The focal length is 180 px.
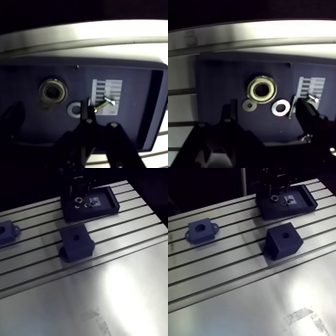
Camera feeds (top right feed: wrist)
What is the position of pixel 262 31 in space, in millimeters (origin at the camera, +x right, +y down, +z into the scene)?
(12, -57, 188)

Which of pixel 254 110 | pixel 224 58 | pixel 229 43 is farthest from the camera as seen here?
pixel 254 110

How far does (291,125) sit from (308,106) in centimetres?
9.0

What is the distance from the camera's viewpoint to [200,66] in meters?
0.17

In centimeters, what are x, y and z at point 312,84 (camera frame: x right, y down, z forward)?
(7.6, 0.1, 21.3)

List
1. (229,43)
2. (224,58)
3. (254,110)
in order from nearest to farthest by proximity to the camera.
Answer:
(224,58) < (229,43) < (254,110)

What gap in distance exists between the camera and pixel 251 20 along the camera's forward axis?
186mm

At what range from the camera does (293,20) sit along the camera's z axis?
18.6 cm

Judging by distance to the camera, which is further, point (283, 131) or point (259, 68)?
point (283, 131)

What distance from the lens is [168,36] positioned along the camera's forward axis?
7.02 inches

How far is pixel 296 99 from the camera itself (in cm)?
22.0

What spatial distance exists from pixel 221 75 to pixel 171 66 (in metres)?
0.06

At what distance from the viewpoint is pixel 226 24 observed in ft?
0.60

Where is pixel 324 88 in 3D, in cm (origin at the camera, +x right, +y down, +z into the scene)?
(9.4, 0.6, 21.8)

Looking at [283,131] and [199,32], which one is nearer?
[199,32]

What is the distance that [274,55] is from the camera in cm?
18.6

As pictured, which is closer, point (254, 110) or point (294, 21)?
point (294, 21)

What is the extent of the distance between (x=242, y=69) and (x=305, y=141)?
14.2 centimetres

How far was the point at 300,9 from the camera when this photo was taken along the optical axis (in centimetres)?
18.5

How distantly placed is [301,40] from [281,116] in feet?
0.33

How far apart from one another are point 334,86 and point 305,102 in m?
0.08

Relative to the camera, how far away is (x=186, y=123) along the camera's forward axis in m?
0.23

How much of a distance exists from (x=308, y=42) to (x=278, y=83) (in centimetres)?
6.2
